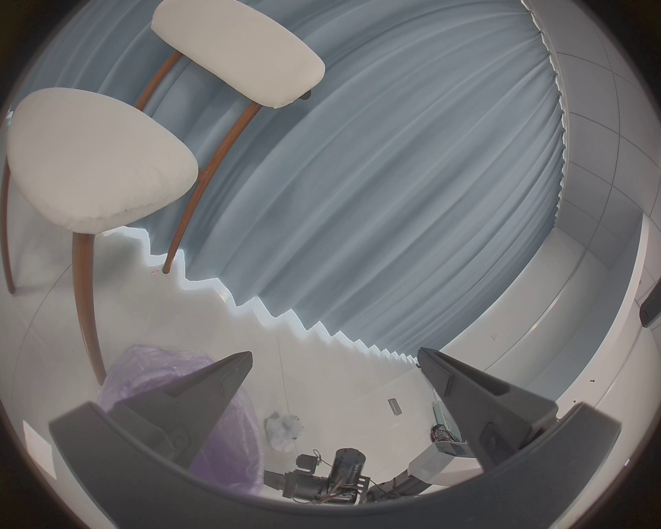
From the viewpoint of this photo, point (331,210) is 63.5 centimeters away.
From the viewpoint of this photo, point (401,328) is 126.2 centimeters away.
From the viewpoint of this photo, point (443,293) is 113.9 centimeters away.
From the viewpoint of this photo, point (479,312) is 177.9 centimeters away.
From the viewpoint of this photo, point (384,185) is 58.7 centimeters away.
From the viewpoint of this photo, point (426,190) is 68.1 centimeters away.
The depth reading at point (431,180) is 67.3 centimeters.
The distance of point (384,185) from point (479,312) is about 221.7 centimeters.
